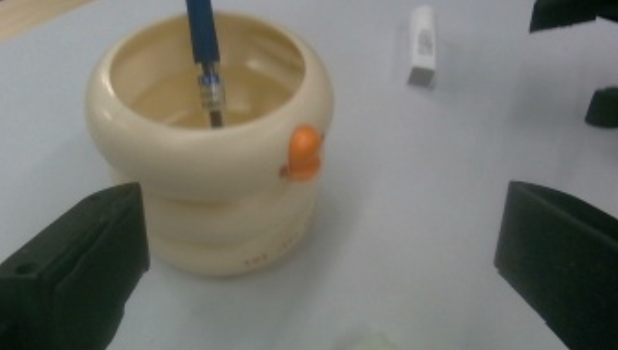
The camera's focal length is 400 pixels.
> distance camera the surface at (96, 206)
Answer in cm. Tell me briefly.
Seen from the camera, the surface at (96, 206) lies at a depth of 7.7 cm.
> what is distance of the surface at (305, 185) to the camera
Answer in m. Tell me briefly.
The camera is separated from the surface at (305, 185) by 0.178 m.
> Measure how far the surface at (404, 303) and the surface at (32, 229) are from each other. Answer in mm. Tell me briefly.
From the surface at (404, 303) to the surface at (32, 229) it is 203 mm.
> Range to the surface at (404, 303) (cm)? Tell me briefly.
The surface at (404, 303) lies at roughly 20.9 cm from the camera.
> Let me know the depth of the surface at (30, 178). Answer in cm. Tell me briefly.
The distance from the camera to the surface at (30, 178) is 22.7 cm.
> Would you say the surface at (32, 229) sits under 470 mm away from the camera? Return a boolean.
true
